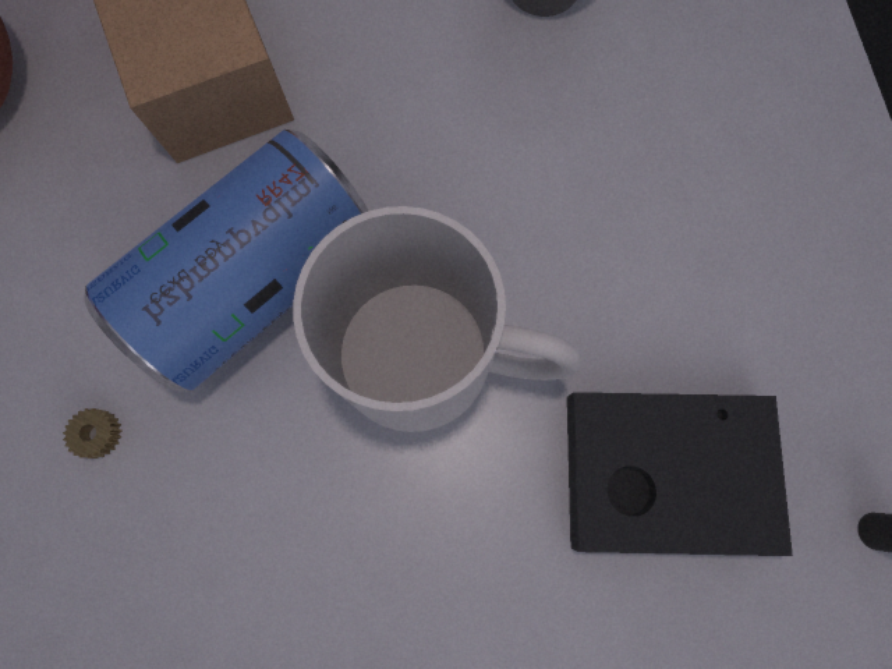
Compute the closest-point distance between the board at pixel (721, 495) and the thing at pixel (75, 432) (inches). 8.8in
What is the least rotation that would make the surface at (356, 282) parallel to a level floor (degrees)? 90 deg
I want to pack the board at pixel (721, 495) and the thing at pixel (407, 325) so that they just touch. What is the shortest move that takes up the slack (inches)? 0.7in
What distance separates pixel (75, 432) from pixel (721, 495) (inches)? 12.2in
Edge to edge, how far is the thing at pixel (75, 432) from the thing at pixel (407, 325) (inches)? 4.4in
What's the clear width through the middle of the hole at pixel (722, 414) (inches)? 0.2in
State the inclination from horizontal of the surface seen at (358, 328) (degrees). 1 deg
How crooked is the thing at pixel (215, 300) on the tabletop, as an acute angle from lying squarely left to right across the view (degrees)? 43 deg
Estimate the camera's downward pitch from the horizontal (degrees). 77 deg
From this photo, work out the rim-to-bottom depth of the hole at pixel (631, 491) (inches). 0.4in
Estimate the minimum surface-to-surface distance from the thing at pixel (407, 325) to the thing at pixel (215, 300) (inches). 0.5in
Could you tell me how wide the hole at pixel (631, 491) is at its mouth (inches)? 0.9in
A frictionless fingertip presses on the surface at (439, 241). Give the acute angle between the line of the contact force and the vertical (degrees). 90 deg
